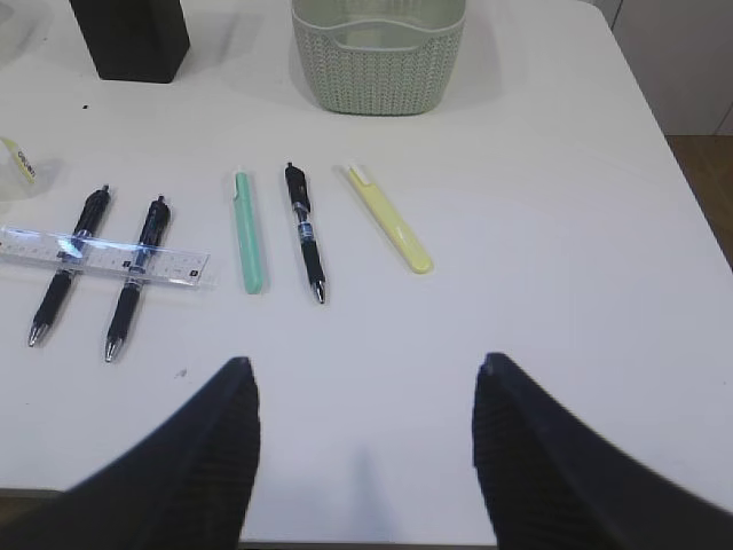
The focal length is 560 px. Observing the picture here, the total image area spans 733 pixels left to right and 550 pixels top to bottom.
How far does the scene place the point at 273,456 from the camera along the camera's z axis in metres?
0.331

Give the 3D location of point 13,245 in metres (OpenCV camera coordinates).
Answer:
(-0.261, -0.006, 0.415)

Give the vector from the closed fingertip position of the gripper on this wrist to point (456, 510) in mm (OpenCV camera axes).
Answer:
(50, 116, 192)

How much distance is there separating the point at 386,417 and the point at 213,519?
0.269 meters

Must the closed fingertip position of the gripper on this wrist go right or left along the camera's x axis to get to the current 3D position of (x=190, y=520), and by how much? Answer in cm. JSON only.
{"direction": "left", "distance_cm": 2.3}

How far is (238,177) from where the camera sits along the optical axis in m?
0.460

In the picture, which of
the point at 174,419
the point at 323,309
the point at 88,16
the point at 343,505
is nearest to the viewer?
the point at 174,419

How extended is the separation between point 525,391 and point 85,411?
329mm

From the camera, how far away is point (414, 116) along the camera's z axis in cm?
53.2

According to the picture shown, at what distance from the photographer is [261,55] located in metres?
0.593

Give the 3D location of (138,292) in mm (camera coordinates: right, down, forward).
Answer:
(-161, 27, 394)

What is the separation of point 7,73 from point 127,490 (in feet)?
2.087

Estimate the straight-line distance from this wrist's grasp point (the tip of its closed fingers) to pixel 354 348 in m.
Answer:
0.258

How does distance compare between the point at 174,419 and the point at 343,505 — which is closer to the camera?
the point at 174,419

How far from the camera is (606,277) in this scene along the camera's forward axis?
1.357 ft

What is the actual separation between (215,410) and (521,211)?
0.397 m

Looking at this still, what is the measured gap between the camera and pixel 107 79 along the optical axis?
1.850 ft

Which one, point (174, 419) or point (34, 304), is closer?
point (174, 419)

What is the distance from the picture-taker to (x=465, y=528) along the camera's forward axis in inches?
12.12

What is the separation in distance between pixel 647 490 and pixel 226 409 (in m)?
0.063

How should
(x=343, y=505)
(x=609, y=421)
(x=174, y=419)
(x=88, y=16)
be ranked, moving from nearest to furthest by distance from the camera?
1. (x=174, y=419)
2. (x=343, y=505)
3. (x=609, y=421)
4. (x=88, y=16)

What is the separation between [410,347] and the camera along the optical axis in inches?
14.83

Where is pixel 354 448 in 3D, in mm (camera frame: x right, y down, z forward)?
(-9, 115, 334)

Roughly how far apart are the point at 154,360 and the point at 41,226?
6.38 inches

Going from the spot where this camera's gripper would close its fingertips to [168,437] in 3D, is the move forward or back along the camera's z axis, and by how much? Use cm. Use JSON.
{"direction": "back", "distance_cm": 3.7}

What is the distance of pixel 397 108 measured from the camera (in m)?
0.520
